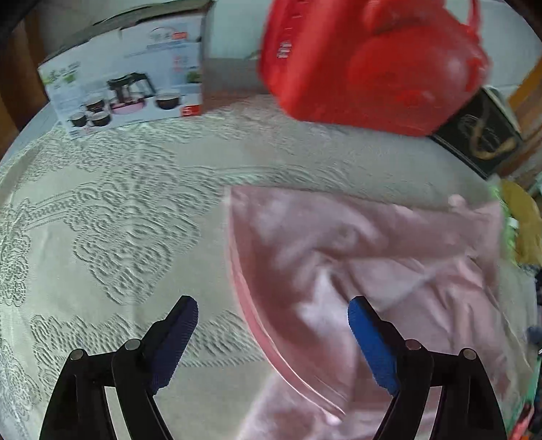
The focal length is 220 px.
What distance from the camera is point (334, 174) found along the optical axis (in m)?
0.236

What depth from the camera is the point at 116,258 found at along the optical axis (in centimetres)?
15.5

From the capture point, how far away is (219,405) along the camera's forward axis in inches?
4.81

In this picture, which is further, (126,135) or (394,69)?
(126,135)

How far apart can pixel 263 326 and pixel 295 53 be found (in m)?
0.246

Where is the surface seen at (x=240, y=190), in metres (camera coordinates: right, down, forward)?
(-0.028, -0.028, 0.204)

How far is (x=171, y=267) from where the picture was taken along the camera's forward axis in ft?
0.534

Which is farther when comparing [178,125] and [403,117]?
[403,117]

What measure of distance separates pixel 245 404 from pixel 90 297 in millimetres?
156

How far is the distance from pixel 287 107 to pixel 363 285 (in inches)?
8.15

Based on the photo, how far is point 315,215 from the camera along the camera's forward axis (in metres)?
0.208

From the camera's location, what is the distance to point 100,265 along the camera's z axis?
0.488 feet

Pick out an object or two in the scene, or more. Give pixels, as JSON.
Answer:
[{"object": "tea-set box", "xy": [124, 84]}, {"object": "white lace tablecloth", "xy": [99, 217]}, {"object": "red plastic basket", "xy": [373, 55]}, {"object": "pale pink garment", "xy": [369, 260]}, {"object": "dark box", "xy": [481, 134]}]

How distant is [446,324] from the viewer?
0.575 ft

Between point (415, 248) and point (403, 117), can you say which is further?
point (403, 117)

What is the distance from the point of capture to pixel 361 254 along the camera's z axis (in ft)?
0.655

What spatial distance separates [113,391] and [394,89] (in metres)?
0.417

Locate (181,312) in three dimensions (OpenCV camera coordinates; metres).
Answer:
(-0.040, 0.040, 0.086)
